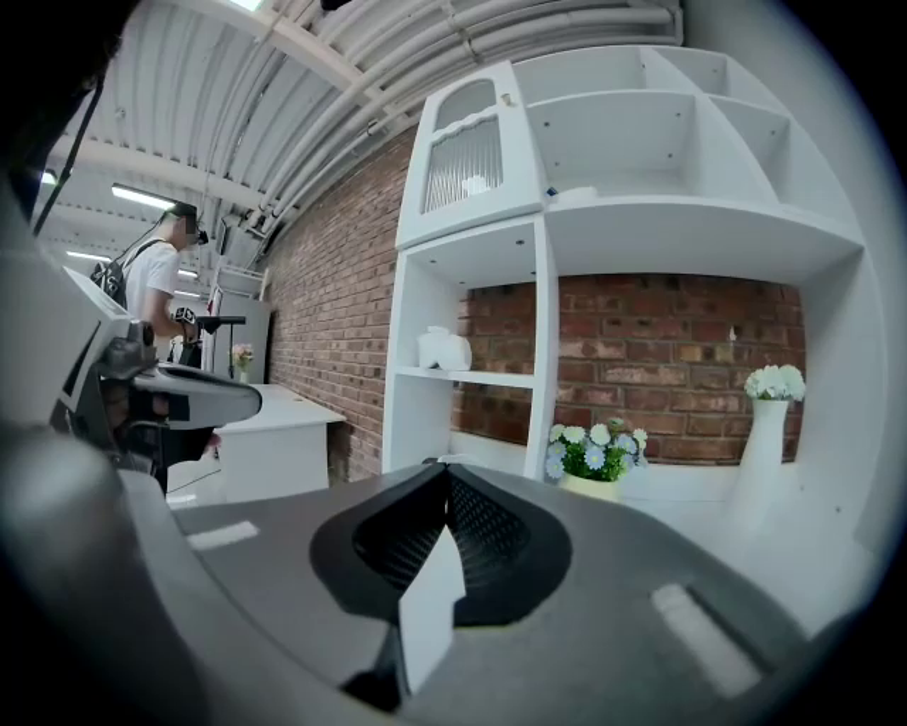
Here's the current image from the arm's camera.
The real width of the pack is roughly 8.3 cm.
